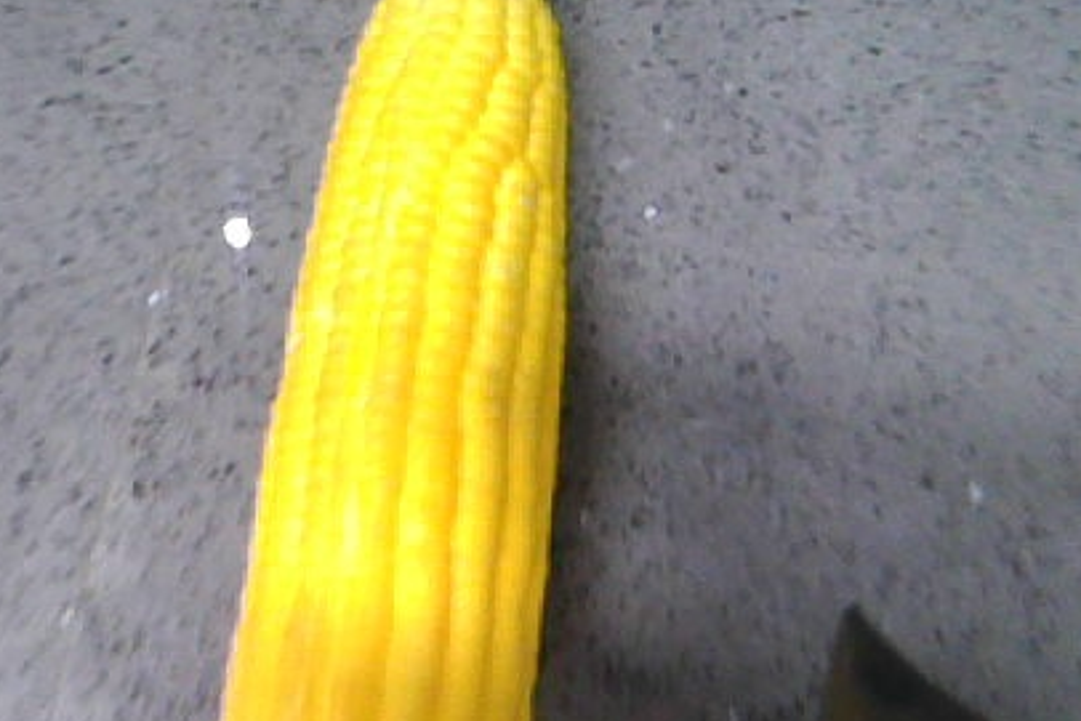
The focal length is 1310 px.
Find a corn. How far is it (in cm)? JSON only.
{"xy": [379, 690], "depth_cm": 20.5}
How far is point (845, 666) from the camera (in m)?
0.113
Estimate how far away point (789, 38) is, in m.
0.278
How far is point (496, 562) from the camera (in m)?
0.214
